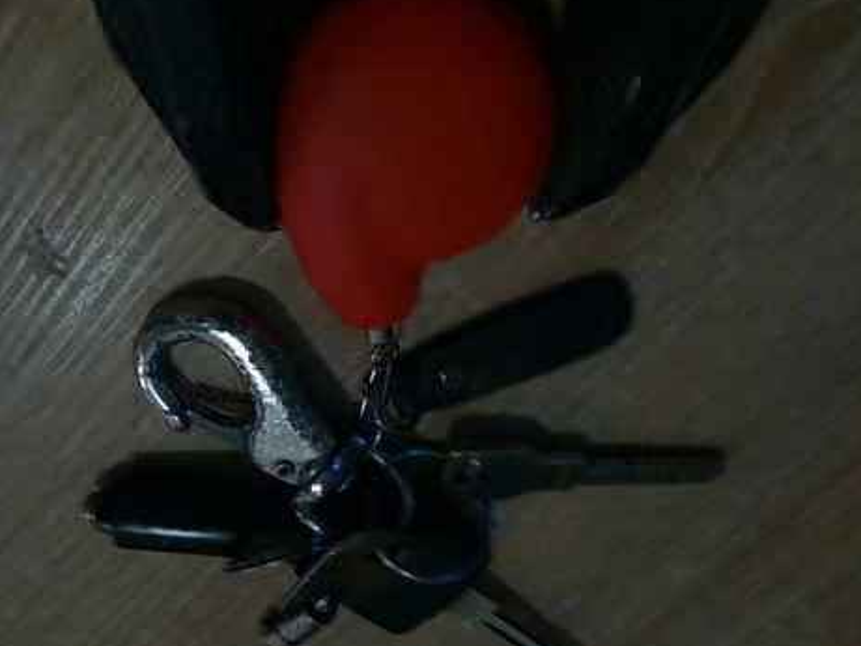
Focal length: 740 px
teleop here, will the red fob seen at (415, 139) fit between the pads at 4 in open? Return a boolean. -> true
Say the depth of the red fob seen at (415, 139). -> about 3.6 in
